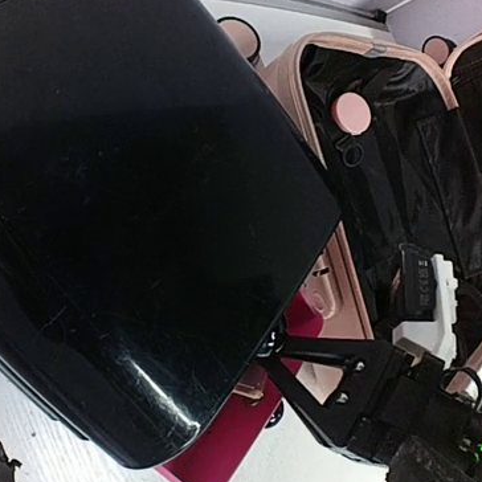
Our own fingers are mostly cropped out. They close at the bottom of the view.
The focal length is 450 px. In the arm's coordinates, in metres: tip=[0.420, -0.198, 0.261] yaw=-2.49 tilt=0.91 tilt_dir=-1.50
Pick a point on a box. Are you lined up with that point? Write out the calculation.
Box: pixel (60, 166)
Spot straight below the gripper: (81, 427)
Error right in the picture ≈ -0.020 m
Error up in the picture ≈ 0.092 m
Picture right, in the arm's axes = (cos(yaw), sin(yaw)) = (cos(-2.49), sin(-2.49)) = (-0.795, -0.606)
Picture up, in the arm's axes = (-sin(yaw), cos(yaw)) = (0.606, -0.795)
Move = error right × picture right + error up × picture up = -0.020 × (-0.795, -0.606) + 0.092 × (0.606, -0.795) = (0.072, -0.061) m
Target = tip + move = (0.420, -0.198) + (0.072, -0.061) = (0.492, -0.259) m
Distance to move = √(0.072² + (-0.061)²) = 0.094 m
Lined up (within 0.02 m)? 0.094 ≥ 0.02, so no
